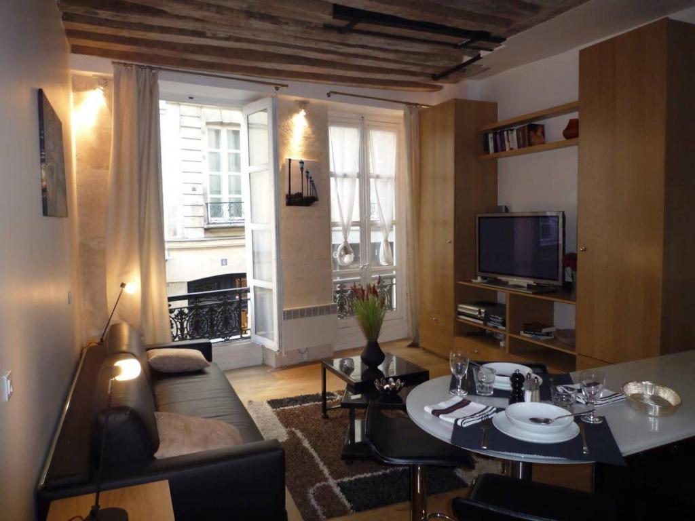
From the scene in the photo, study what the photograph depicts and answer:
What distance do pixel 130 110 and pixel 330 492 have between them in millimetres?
3162

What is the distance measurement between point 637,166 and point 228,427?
2886mm

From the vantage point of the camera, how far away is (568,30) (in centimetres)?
370

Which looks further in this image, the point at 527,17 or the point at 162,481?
the point at 527,17

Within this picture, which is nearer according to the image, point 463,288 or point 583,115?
point 583,115

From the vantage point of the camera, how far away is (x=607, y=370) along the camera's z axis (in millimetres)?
2223

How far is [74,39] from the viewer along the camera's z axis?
3.54 metres

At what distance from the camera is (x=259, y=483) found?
1950 millimetres

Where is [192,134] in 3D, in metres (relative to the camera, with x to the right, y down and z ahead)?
(-2.44, -1.98, 7.87)

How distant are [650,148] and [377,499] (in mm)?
2629

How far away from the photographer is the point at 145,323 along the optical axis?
4.05m

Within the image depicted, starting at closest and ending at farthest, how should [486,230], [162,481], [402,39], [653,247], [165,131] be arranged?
[162,481], [653,247], [402,39], [486,230], [165,131]

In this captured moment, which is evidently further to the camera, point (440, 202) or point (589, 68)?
point (440, 202)

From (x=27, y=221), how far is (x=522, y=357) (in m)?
3.70

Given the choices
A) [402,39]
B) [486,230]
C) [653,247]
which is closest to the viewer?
[653,247]

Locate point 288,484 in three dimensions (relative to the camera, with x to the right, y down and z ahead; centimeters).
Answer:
(-32, 121, 270)

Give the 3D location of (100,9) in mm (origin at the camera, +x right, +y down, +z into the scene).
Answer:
(-1485, -1514, 3014)

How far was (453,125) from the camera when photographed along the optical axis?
15.4 feet

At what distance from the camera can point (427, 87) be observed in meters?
5.20

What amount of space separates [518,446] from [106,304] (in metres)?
3.46

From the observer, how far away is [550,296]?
3.88 meters

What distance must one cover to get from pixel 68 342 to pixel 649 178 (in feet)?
11.9

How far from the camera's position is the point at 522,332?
418 cm
